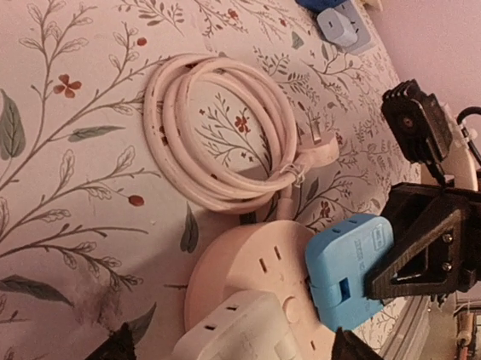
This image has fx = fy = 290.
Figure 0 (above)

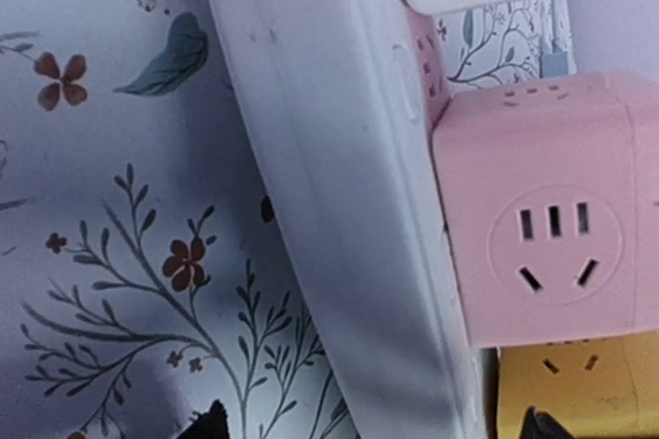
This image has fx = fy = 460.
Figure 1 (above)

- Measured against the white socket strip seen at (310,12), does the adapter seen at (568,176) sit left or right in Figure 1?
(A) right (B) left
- (A)
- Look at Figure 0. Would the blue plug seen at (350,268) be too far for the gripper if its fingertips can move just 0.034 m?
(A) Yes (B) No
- (A)
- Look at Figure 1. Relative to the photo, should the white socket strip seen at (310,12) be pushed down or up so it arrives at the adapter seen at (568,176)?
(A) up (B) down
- (B)
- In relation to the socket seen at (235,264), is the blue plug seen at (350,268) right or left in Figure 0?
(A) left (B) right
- (B)
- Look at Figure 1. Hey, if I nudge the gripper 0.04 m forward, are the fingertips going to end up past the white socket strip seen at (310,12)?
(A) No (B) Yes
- (B)
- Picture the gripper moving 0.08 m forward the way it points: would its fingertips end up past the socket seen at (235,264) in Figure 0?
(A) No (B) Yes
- (B)
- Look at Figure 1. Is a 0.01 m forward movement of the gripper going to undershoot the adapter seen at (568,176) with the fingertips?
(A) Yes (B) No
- (A)
